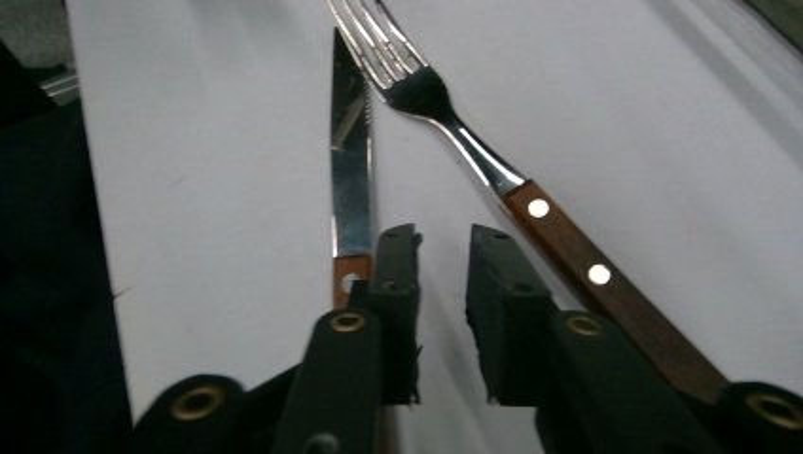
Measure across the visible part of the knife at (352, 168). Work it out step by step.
Actual size ~ 1.4 cm
Edges: (332, 169), (370, 168)
Size in pixels = sqrt((370 - 332)**2 + (169 - 168)**2) = 38 px
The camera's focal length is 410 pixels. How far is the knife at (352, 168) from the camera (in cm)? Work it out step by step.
Distance from the camera = focal length * actual size / size in pixels = 410 * 1.4 / 38 = 15.1 cm
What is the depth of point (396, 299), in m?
0.07
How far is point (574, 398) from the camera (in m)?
0.06
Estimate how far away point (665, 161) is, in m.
0.14
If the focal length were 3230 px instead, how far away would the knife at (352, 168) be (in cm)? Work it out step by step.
Distance from the camera = focal length * actual size / size in pixels = 3230 * 1.4 / 38 = 119.0 cm
